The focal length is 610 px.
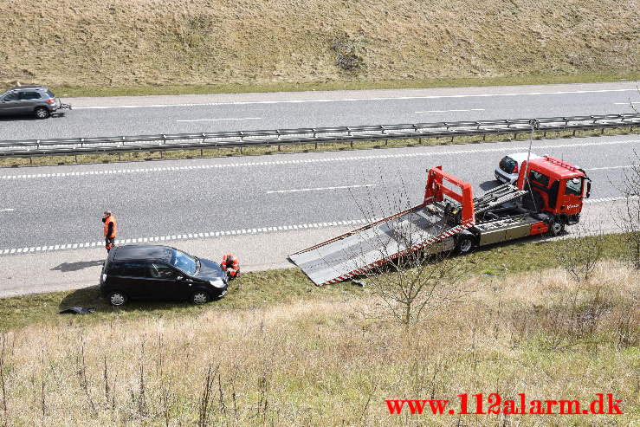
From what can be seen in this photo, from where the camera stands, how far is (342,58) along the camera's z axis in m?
41.6

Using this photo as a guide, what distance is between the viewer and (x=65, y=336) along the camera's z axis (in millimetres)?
13078

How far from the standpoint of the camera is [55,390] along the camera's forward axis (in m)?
9.34

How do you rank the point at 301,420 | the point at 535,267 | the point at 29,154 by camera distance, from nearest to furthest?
the point at 301,420
the point at 535,267
the point at 29,154

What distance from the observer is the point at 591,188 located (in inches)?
941

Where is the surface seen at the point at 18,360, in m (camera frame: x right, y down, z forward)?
(-5.54, 2.71, 11.16)

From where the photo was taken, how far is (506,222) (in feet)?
64.5

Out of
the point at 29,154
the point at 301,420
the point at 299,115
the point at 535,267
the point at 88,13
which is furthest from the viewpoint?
the point at 88,13

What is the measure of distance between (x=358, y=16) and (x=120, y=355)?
3821 cm

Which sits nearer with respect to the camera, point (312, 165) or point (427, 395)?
point (427, 395)

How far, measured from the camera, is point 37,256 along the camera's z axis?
17.6 meters

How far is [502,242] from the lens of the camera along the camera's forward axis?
66.0ft

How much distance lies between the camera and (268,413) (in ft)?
28.3

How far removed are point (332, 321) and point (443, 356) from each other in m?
4.03

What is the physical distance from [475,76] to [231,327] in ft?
113

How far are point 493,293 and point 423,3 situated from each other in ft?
120

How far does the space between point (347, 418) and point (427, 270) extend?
400 inches

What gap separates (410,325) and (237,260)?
6.27 metres

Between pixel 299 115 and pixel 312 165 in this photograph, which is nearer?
pixel 312 165

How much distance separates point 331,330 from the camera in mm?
13656

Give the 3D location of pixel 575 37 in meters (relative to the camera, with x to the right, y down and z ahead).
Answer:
(20.33, -13.99, 48.31)

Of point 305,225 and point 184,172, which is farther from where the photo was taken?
point 184,172

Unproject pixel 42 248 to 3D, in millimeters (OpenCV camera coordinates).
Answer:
(-8277, 1031, 18078)
